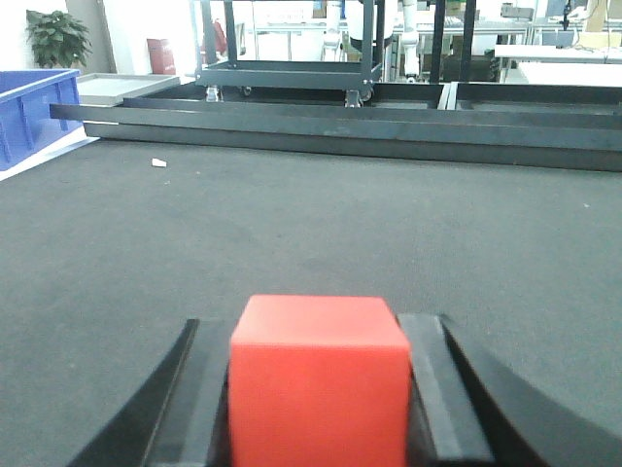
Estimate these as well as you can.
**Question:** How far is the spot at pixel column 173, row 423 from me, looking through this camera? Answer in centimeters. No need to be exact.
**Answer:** 8 centimetres

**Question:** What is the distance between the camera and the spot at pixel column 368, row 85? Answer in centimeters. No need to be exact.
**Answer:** 165 centimetres

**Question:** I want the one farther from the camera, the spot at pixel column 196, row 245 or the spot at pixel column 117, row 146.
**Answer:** the spot at pixel column 117, row 146

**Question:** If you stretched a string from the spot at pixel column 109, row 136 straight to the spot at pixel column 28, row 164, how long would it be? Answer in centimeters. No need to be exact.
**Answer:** 19 centimetres

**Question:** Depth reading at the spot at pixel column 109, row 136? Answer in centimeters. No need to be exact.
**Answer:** 117 centimetres

